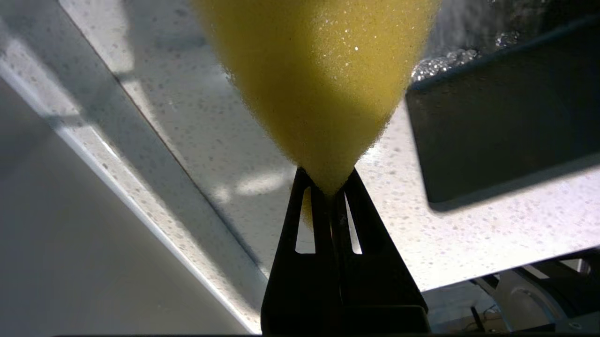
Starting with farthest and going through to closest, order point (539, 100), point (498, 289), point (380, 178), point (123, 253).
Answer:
1. point (498, 289)
2. point (539, 100)
3. point (380, 178)
4. point (123, 253)

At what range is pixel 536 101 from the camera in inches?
12.30

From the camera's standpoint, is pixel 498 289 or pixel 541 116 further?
pixel 498 289

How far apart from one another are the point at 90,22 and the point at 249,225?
0.537 ft

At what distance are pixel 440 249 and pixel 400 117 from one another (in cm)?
14.1

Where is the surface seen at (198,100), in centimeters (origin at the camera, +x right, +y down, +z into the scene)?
(-6.3, -4.4, 18.4)

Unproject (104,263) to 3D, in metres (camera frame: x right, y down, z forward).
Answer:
(-0.097, 0.044, 0.148)

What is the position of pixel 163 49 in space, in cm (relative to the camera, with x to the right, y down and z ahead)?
(-7.6, -6.9, 16.7)

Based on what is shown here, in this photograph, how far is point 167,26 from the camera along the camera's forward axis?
0.525 feet

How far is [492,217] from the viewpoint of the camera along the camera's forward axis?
250 millimetres

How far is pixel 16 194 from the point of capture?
0.393ft

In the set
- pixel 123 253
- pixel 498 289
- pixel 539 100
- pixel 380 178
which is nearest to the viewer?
pixel 123 253

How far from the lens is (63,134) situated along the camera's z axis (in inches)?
5.67

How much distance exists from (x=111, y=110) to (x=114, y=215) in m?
0.056

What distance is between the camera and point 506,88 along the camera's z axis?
345 millimetres

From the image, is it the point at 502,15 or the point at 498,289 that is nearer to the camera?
the point at 502,15

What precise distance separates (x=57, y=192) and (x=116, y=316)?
0.066 metres

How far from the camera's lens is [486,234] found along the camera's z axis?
10.31 inches

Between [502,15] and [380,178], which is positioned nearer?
[380,178]

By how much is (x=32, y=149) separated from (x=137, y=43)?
0.075 metres

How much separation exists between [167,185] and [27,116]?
0.242 ft

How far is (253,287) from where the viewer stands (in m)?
0.250

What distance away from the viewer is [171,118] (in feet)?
0.621
